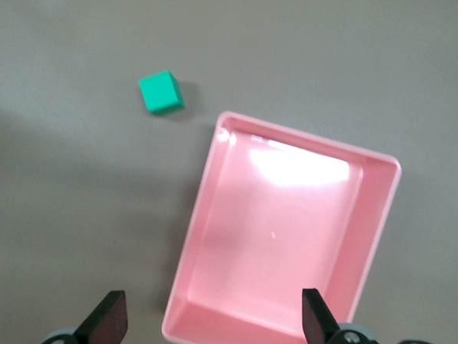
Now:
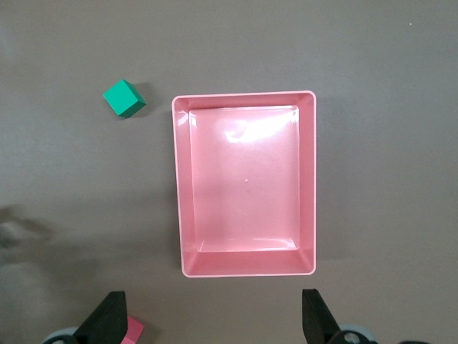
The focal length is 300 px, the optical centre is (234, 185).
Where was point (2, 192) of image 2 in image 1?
out of view
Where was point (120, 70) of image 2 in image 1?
[168, 60]
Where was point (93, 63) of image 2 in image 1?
[141, 42]
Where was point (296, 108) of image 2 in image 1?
[359, 169]
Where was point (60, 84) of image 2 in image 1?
[95, 54]
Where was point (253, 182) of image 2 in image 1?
[281, 241]
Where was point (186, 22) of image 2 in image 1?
[263, 30]
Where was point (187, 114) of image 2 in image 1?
[229, 135]
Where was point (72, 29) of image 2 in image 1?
out of view
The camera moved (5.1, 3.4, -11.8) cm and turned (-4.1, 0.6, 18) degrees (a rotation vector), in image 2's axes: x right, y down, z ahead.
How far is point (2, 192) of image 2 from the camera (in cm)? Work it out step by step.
Match in image 1: out of view, so can't triangulate
Depth by eye ~ 63.9 cm
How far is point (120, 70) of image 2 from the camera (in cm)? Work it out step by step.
Match in image 1: (168, 60)
Lens distortion: small
Corrected for the turn = (168, 60) rotated by (4.1, -0.6, -18) degrees = (123, 62)
Disparity in y = 62 - 70 = -8 px, too small to triangulate
Depth by eye ~ 59.3 cm
